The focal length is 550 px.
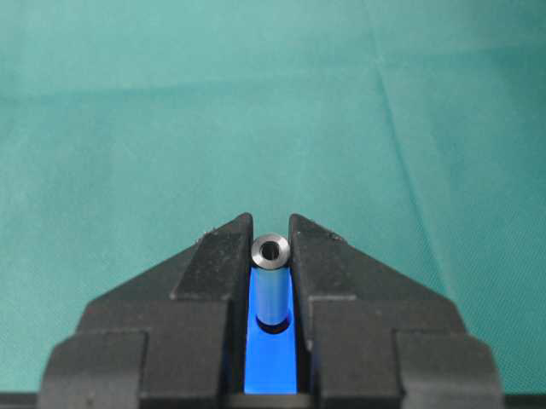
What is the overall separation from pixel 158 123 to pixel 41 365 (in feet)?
0.46

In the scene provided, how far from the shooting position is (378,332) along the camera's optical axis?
0.09 metres

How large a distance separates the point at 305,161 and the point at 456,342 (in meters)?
0.22

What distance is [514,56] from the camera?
337 mm

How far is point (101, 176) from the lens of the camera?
294mm

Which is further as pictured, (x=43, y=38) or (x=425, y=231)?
(x=43, y=38)

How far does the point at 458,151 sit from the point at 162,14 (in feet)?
0.66

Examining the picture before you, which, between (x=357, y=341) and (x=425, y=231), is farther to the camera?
(x=425, y=231)

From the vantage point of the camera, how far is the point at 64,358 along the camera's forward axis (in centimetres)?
8.0

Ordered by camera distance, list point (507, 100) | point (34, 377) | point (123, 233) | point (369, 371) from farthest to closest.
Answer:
point (507, 100) → point (123, 233) → point (34, 377) → point (369, 371)

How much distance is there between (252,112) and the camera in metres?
0.32

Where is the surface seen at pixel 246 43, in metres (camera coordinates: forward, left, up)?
(0.341, 0.014, 0.104)

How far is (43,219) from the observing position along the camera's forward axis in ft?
0.92

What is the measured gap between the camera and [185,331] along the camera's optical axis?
0.09 meters

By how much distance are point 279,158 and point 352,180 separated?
0.135 ft

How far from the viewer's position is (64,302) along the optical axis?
0.853 feet

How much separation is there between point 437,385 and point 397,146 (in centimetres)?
23.8

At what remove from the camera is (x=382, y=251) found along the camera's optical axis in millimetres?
274

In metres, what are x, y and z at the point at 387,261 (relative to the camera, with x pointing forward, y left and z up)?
(0.271, -0.058, -0.024)

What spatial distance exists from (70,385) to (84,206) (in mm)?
219

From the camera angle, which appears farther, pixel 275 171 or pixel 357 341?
pixel 275 171

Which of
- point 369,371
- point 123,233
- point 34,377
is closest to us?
point 369,371

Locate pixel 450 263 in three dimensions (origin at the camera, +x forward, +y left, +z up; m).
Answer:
(0.271, -0.088, -0.025)
